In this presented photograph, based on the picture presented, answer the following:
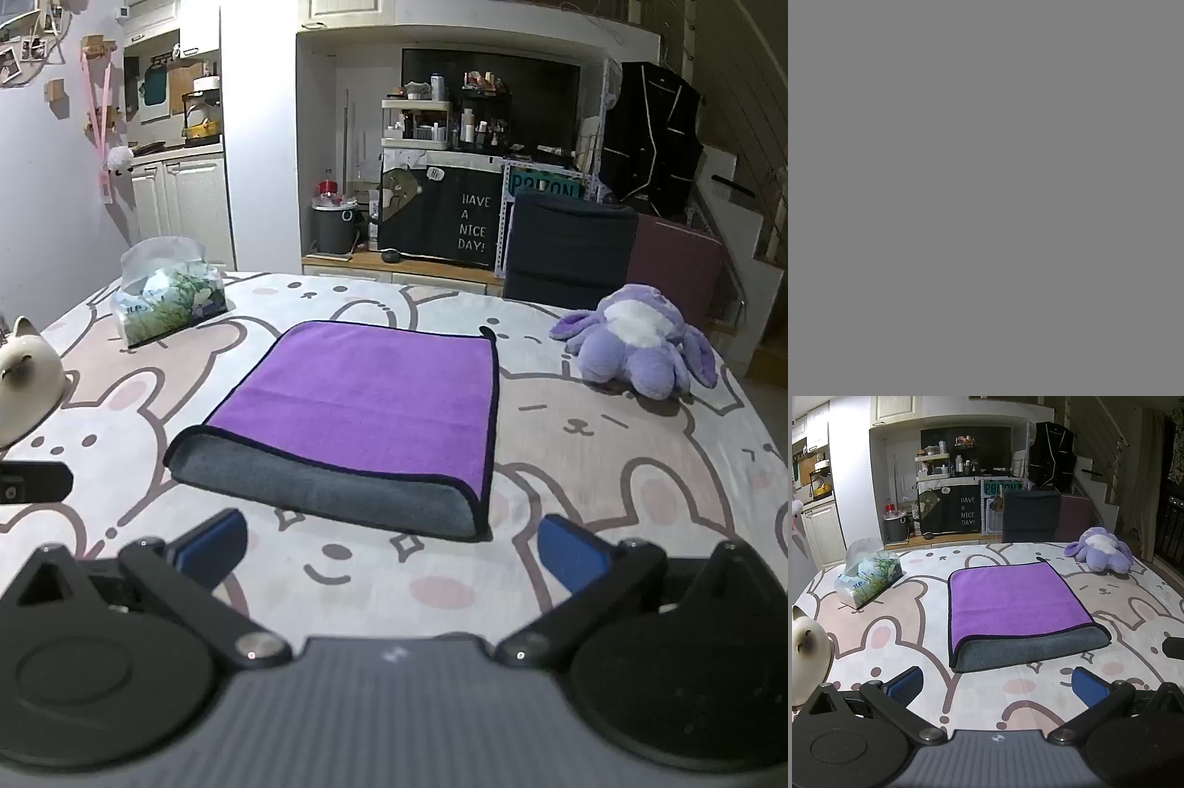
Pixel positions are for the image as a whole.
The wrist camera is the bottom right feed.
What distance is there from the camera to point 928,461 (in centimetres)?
189.8

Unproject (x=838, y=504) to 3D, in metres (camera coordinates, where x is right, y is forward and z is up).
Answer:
(-1.490, 1.767, 0.911)

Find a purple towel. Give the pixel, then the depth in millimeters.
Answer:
(1013, 598), 500 millimeters

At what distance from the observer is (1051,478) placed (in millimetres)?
1932

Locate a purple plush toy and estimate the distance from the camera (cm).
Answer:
(1100, 553), 60.0 cm

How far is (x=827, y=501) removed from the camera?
172.2 cm

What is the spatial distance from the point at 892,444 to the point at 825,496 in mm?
888

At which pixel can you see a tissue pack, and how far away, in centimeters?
(868, 577), 48.4 centimeters

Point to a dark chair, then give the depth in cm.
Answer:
(1031, 516), 134.0 cm

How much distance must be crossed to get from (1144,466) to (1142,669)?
3247 millimetres

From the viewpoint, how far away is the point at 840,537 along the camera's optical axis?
1.973 m

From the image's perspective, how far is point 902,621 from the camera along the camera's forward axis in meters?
0.444

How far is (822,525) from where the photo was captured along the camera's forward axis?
6.029ft

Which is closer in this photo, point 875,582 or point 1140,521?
point 875,582

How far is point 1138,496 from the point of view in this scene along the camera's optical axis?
2.443 meters

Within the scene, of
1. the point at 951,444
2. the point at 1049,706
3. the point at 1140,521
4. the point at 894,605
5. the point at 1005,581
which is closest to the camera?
the point at 1049,706

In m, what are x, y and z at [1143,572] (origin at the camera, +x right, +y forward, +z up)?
(0.538, 0.647, 0.084)

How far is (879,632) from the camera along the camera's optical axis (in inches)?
16.37

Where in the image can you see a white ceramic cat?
(796, 655)

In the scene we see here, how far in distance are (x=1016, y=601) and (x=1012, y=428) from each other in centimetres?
238.5

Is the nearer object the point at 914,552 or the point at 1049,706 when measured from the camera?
the point at 1049,706

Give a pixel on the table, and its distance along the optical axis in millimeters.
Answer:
(883, 637), 404 millimeters

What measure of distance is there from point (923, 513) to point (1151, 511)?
283.8 centimetres
